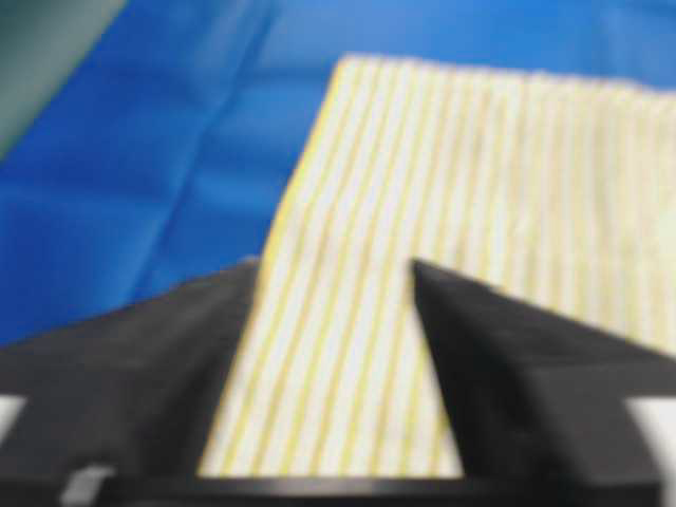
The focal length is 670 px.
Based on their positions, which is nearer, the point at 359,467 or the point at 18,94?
the point at 359,467

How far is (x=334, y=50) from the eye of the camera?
52.5 centimetres

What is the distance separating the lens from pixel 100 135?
0.471 m

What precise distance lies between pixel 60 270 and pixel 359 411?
0.197 m

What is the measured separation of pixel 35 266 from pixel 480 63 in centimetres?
34.4

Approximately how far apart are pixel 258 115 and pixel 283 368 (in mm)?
206

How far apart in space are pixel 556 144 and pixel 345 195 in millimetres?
148

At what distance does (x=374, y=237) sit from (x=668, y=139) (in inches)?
8.47

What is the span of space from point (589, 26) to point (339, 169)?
0.836 ft

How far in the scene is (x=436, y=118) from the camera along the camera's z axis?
1.541 ft

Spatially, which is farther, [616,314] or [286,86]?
[286,86]

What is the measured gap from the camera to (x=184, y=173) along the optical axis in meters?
0.445

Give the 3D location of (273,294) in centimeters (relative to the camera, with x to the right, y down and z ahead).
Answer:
(-3.0, 2.5, 37.9)

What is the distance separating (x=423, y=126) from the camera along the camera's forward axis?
18.31 inches

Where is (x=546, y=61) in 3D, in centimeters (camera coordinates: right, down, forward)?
(16.7, -14.2, 50.6)

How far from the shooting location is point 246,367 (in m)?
0.351

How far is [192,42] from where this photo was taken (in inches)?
21.29

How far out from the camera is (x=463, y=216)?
408mm

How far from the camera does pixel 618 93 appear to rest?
0.479 meters

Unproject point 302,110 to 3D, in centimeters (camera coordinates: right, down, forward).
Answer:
(-1.7, -10.0, 48.1)

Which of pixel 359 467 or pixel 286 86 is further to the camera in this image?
pixel 286 86
